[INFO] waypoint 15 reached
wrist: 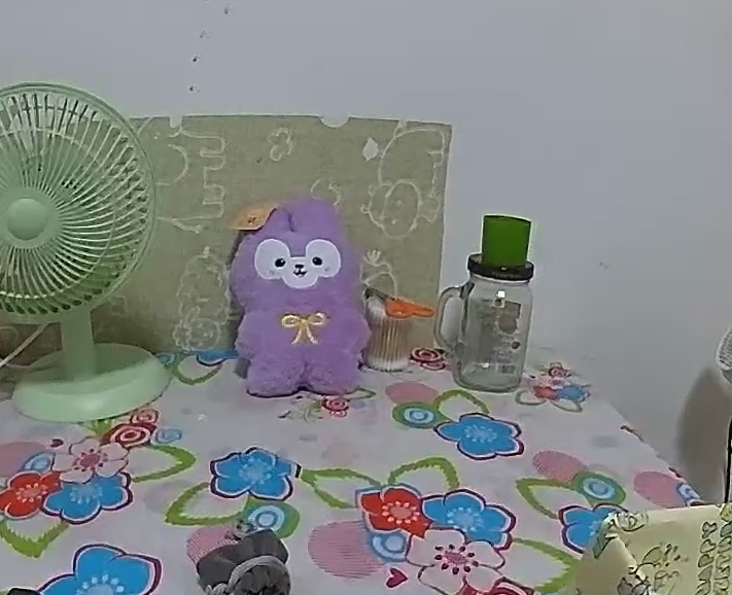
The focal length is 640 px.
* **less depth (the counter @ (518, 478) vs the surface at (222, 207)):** The counter @ (518, 478)
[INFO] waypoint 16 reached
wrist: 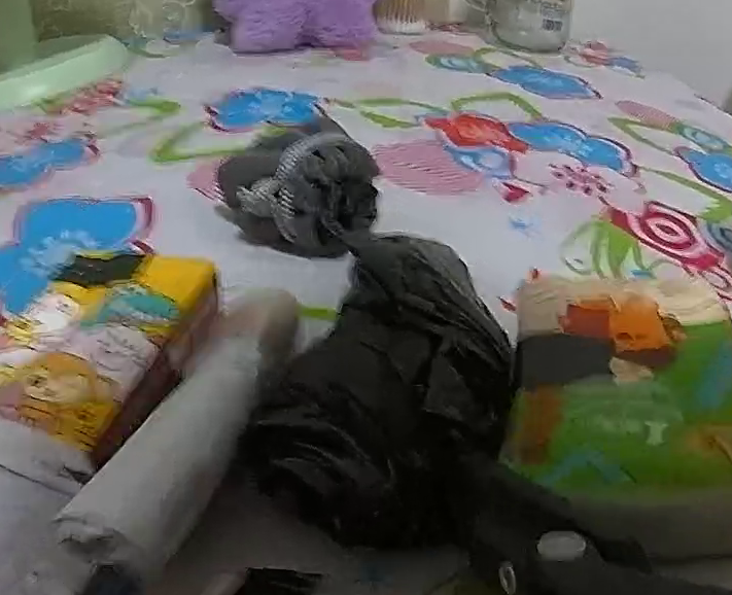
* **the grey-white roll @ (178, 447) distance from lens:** 4.8 inches
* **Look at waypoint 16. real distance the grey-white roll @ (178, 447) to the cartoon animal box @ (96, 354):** 1.6 inches
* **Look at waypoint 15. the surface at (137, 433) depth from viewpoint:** 21.8 inches
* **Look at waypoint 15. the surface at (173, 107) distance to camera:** 27.1 inches
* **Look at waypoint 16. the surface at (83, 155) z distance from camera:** 12.5 inches
